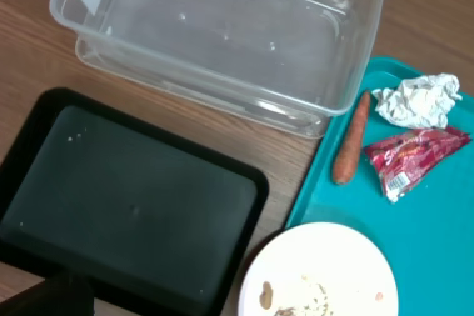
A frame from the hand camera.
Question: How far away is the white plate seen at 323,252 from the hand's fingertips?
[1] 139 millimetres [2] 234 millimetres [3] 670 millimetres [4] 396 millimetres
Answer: [4]

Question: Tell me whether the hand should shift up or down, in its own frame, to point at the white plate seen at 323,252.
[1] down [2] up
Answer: [1]

